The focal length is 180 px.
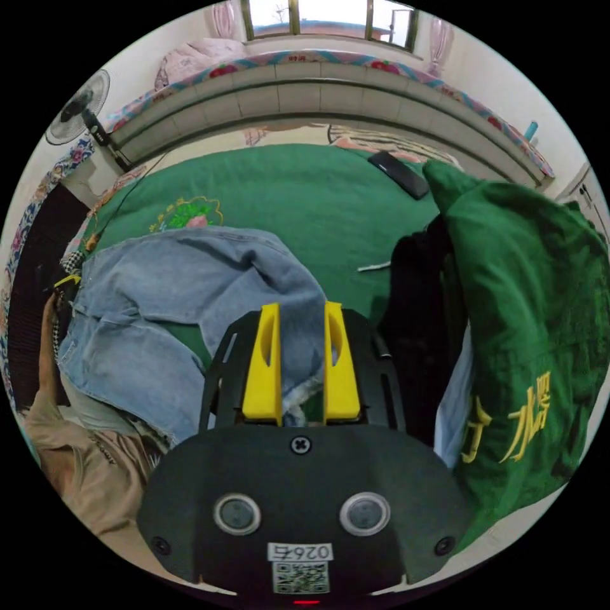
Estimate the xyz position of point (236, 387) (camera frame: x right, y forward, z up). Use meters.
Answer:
(-0.030, 0.068, -0.033)

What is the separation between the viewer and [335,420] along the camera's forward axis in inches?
2.39

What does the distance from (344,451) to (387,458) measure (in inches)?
0.56

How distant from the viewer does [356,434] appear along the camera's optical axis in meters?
0.047

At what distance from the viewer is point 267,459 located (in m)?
0.041

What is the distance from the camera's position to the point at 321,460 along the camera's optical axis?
0.041 m

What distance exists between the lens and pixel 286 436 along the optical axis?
47 mm

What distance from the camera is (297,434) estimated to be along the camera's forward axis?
48 mm

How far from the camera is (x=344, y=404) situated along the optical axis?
0.209 ft

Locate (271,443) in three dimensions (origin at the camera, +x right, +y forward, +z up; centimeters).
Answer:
(-1.1, 4.5, -4.1)

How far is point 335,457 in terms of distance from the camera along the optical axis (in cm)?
4.2

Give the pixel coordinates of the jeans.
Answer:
[178,285]

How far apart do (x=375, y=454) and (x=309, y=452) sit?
0.021 m
